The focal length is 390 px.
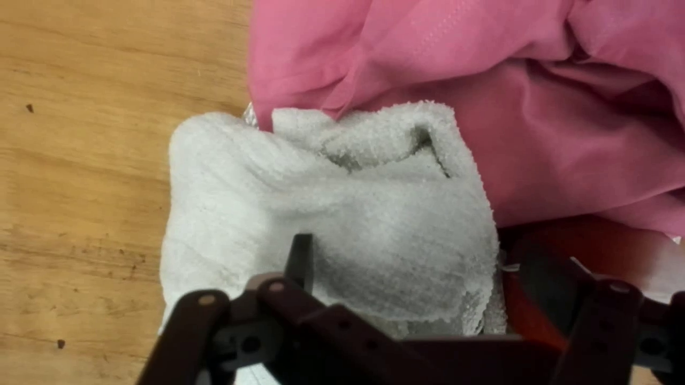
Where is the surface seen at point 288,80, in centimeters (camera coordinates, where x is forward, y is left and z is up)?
(19.3, 2.7, 5.6)

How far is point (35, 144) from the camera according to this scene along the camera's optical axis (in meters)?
0.220

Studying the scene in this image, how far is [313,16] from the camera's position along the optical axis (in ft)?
0.622

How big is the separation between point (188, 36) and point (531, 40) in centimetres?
16.5

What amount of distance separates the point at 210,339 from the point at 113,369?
0.206m

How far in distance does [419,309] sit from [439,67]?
9.7 centimetres

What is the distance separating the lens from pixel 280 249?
16.3 centimetres

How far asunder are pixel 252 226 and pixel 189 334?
7.7cm

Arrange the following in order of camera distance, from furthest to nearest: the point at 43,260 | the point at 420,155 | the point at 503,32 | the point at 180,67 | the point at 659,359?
1. the point at 43,260
2. the point at 180,67
3. the point at 420,155
4. the point at 503,32
5. the point at 659,359

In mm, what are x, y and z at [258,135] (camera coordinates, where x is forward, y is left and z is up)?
(176, 38, 26)

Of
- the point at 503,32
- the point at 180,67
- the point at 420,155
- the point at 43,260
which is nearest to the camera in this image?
the point at 503,32

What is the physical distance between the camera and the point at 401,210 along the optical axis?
0.514 feet

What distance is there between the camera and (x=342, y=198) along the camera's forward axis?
6.28 inches

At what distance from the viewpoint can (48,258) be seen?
0.235 metres

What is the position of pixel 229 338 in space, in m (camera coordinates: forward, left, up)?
(0.108, 0.031, -0.040)

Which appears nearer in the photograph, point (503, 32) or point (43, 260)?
point (503, 32)

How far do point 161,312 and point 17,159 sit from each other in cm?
11.9

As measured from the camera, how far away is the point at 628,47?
149 millimetres

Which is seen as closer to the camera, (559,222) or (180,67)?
(559,222)

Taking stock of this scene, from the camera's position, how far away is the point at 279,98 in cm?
19.4

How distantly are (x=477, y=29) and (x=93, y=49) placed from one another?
0.636 ft

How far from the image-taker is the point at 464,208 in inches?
6.27

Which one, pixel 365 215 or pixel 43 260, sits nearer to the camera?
pixel 365 215
